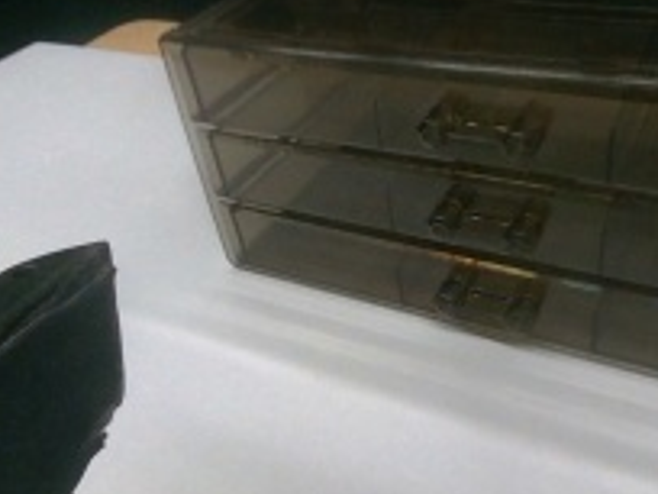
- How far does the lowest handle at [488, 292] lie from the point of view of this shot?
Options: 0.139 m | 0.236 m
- 0.236 m
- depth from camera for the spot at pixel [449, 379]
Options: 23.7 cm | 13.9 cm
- 23.7 cm
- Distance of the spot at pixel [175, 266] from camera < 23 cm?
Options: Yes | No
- No
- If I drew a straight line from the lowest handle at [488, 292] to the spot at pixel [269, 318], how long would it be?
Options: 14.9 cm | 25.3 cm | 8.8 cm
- 8.8 cm
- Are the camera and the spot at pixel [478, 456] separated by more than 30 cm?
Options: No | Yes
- No
